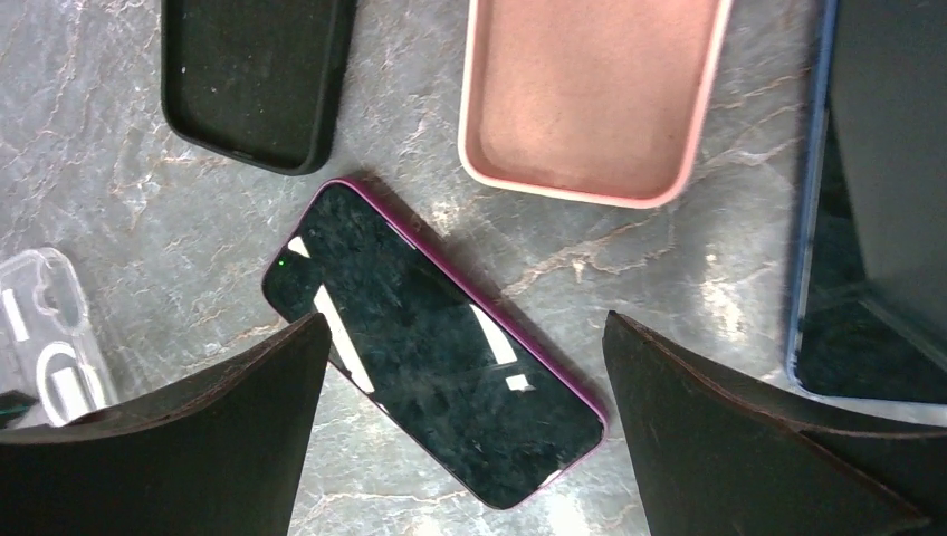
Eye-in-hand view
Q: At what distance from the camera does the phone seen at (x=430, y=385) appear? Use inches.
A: 7.8 in from the camera.
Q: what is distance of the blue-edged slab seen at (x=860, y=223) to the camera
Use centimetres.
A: It's roughly 14.1 cm from the lens.
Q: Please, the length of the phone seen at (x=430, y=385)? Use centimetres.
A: around 14.5 cm
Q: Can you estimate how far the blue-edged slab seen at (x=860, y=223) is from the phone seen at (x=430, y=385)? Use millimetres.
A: roughly 156 mm
